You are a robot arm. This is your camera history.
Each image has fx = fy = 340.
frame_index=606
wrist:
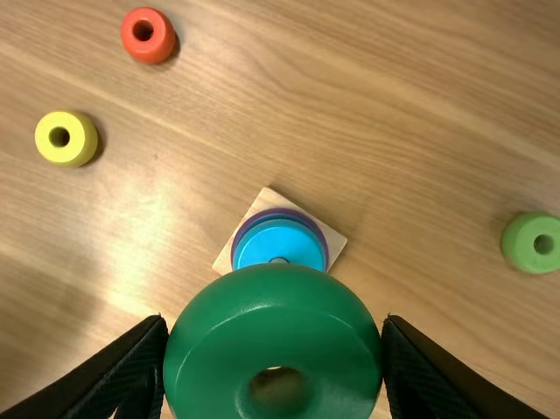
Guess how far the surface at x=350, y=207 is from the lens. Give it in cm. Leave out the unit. 30.1
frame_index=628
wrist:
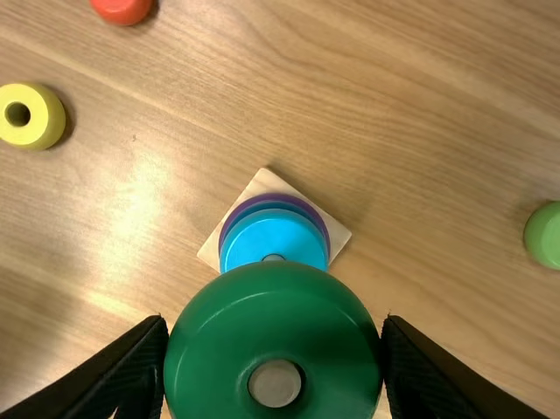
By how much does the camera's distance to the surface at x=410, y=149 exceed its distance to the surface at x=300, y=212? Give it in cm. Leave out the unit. 5.2
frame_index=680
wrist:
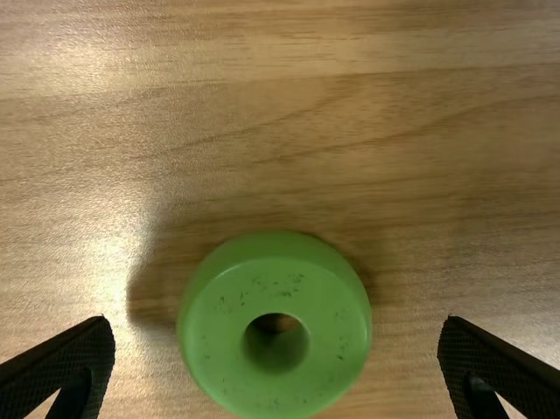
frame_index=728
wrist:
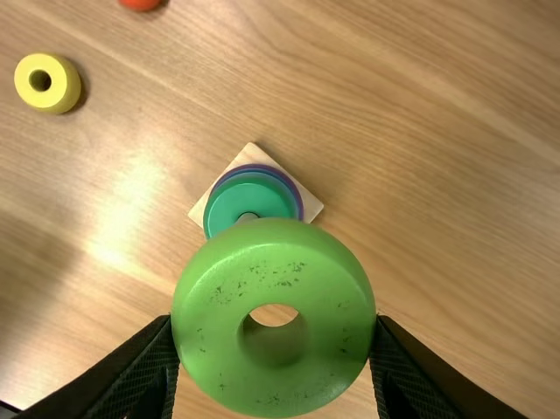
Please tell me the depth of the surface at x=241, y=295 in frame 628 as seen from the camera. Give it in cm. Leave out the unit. 8.1
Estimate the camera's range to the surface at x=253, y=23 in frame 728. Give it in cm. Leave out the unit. 28.6
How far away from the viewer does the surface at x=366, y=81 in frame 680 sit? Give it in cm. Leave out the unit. 9.2
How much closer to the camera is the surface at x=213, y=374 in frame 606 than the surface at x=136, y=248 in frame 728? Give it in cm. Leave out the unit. 23.0
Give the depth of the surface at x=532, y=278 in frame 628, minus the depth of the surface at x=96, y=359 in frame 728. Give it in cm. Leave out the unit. -4.6
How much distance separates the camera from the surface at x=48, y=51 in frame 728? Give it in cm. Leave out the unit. 28.7
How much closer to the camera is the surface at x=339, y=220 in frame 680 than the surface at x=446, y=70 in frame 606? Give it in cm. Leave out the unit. 19.4
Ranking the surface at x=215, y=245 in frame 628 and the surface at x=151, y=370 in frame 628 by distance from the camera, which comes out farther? surface at x=215, y=245 in frame 628
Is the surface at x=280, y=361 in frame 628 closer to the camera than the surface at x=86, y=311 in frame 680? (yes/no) Yes
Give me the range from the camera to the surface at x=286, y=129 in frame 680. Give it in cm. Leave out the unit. 9.4
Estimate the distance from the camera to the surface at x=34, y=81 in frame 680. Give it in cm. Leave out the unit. 9.0
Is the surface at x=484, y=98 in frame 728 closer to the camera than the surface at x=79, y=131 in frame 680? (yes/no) No
